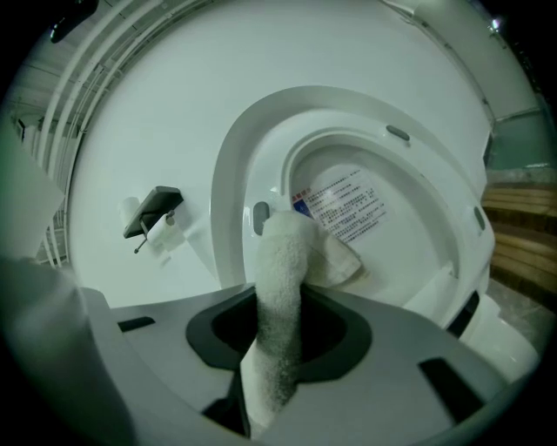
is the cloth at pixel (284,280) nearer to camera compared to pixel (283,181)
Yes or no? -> Yes.
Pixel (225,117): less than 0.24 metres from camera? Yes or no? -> No.
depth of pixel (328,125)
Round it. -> About 16 centimetres.
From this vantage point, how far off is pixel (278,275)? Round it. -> About 9 centimetres.
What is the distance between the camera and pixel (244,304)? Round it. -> About 7 centimetres.
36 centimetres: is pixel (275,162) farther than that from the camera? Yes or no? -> No.
